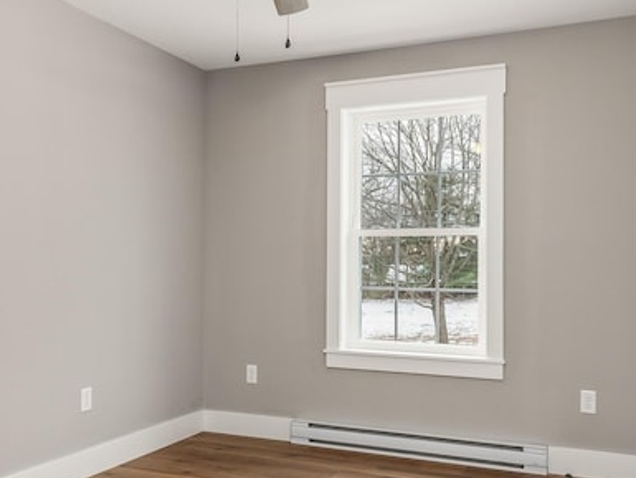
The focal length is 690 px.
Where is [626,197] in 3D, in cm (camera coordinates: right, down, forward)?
(165, -22, 375)

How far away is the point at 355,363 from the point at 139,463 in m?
1.43

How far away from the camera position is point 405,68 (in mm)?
4273

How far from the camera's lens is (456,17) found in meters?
3.82

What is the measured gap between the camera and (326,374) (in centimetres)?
438

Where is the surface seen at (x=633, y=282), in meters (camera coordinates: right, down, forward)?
(1.68, 0.23, 3.72)

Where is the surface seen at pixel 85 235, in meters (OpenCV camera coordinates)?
(-1.27, -0.02, 3.73)

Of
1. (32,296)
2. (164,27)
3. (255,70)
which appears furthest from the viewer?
(255,70)

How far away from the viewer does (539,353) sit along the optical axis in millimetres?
3878

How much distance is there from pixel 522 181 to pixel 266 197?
1.63 m

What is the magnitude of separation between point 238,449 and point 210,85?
2.45 meters

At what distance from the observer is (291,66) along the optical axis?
15.0ft

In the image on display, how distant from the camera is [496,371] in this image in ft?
13.0

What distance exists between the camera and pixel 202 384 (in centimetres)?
472

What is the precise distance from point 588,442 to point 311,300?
182 cm

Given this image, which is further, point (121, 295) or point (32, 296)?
point (121, 295)

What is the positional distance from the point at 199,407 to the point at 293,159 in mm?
1802

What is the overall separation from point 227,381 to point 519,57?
2740 millimetres

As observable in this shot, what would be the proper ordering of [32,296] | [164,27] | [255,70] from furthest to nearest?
[255,70], [164,27], [32,296]

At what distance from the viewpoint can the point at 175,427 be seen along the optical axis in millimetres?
4403

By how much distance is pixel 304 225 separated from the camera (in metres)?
4.51

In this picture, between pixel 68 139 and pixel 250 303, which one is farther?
pixel 250 303
